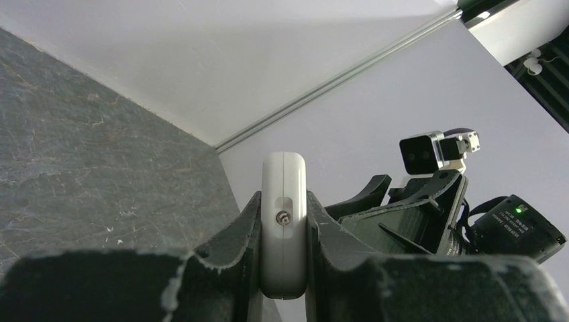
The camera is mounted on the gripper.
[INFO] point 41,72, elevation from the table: 0 mm.
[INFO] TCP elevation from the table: 317 mm.
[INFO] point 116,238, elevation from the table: 0 mm.
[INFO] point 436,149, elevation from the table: 443 mm.
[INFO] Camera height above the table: 349 mm.
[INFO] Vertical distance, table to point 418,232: 380 mm.
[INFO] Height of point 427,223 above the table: 391 mm.
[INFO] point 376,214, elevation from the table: 357 mm.
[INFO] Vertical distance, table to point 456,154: 457 mm.
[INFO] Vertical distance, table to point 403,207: 378 mm.
